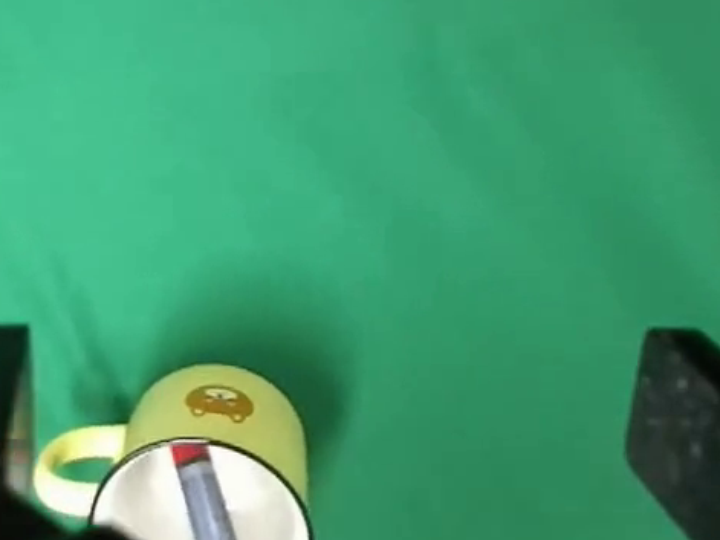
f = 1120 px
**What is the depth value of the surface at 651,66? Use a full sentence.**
The surface at 651,66 has a depth from the camera of 49.3 cm.

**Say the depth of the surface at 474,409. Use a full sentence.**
Seen from the camera, the surface at 474,409 lies at a depth of 55.1 cm.

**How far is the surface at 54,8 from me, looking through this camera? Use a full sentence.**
The surface at 54,8 appears at a camera distance of 47.4 cm.

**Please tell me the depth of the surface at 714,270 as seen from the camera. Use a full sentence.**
The surface at 714,270 has a depth from the camera of 52.8 cm.

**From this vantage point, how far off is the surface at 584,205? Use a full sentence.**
From the viewpoint of this photo, the surface at 584,205 is 51.5 cm away.

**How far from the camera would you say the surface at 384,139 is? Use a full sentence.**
Relative to the camera, the surface at 384,139 sits at a depth of 50.0 cm.

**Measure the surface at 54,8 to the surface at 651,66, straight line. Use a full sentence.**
distance from the surface at 54,8 to the surface at 651,66 is roughly 25.2 cm

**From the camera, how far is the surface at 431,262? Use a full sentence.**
The range from the camera to the surface at 431,262 is 52.2 cm.

